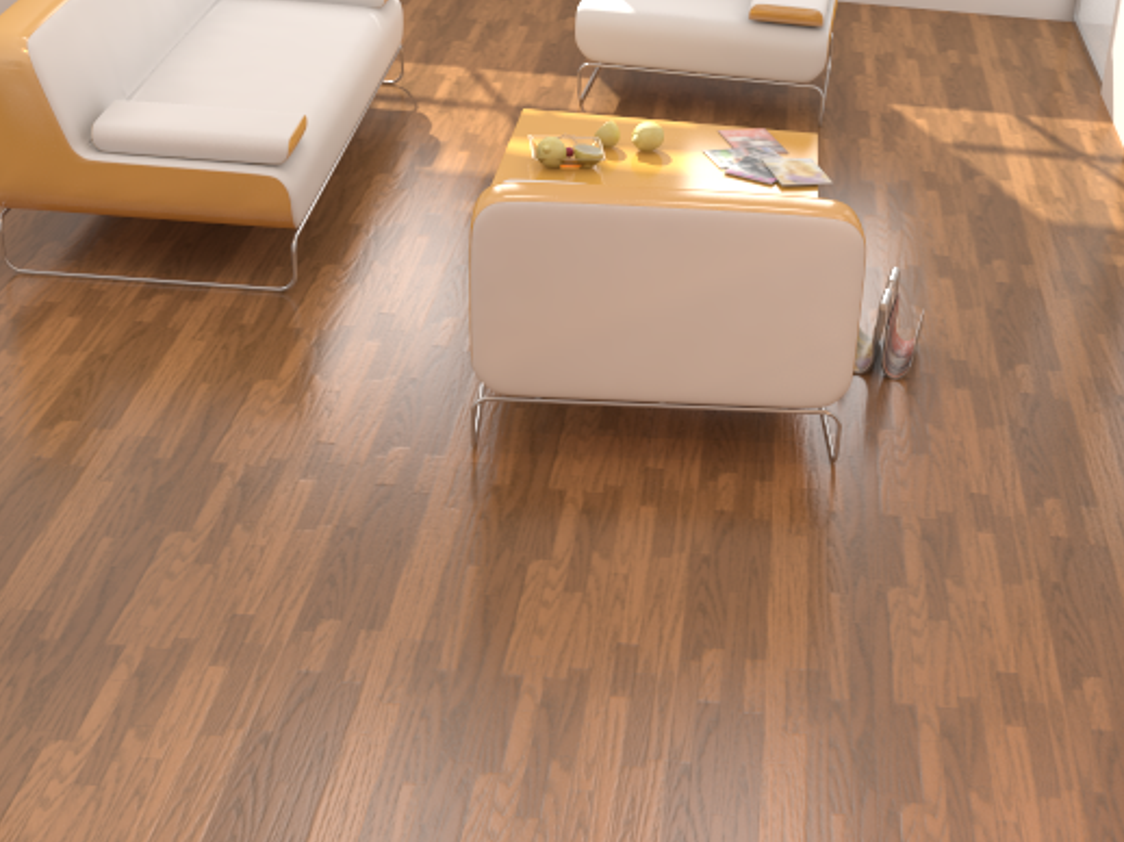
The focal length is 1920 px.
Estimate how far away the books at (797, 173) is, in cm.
615.7
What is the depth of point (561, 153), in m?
6.047
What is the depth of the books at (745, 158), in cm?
625.5
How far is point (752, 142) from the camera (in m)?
6.397
